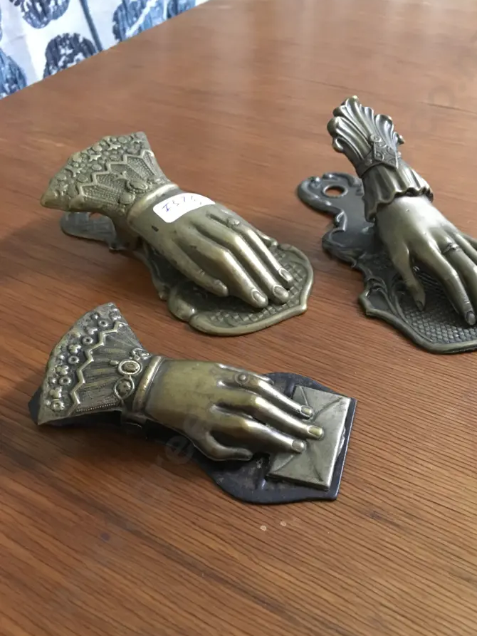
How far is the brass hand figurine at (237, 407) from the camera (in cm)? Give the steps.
Edge pixels: (49, 356), (343, 467)
Actual size: about 10.1 cm
Size in pixels = sqrt((343 - 49)^2 + (467 - 356)^2) = 314 px
Focal length: about 610 px
Depth = focal length * actual size / size in pixels = 610 * 10.1 / 314 = 19.6 cm
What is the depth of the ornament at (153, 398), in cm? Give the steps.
Edge pixels: (50, 354), (344, 465)
Actual size: about 10.1 cm
Size in pixels = sqrt((344 - 50)^2 + (465 - 354)^2) = 314 px
Depth = focal length * actual size / size in pixels = 610 * 10.1 / 314 = 19.6 cm
